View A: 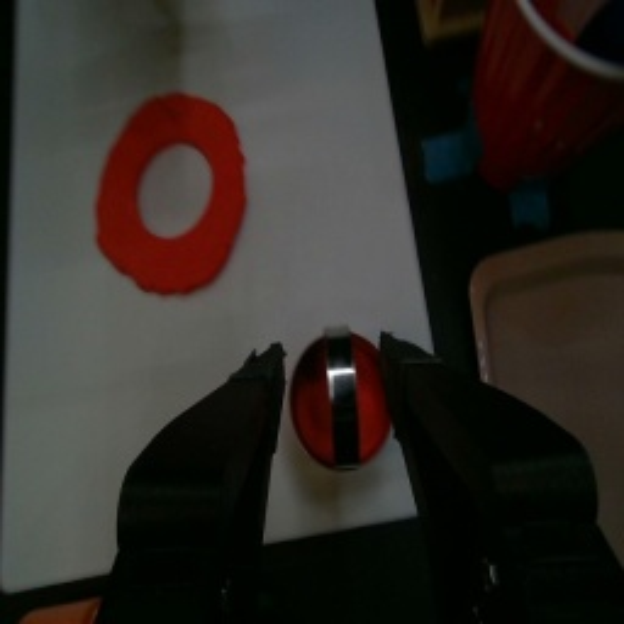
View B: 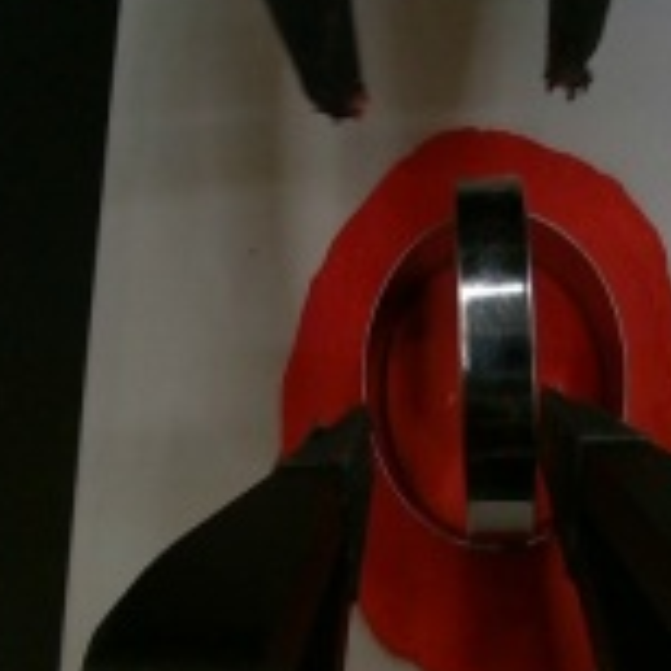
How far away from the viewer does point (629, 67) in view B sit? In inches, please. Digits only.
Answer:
8.0
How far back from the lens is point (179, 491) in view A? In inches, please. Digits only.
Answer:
2.8
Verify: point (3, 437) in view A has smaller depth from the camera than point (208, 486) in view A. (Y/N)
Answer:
N.
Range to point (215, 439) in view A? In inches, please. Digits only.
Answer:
3.3
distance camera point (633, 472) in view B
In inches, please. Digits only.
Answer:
3.9
